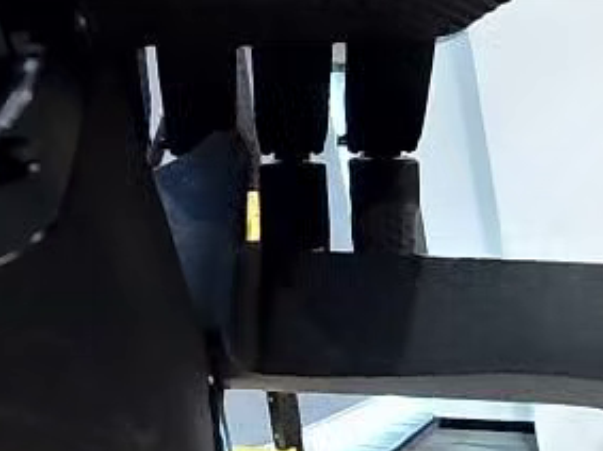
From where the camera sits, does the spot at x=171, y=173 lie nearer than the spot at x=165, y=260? No
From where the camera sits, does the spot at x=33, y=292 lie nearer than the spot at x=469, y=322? Yes
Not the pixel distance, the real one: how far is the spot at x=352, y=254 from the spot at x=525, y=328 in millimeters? Close to 26 millimeters.
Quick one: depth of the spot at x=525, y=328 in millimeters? 94 millimeters from the camera.
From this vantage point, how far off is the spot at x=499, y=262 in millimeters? Approximately 99 millimeters.
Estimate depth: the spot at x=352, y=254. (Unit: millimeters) 100 millimeters from the camera.
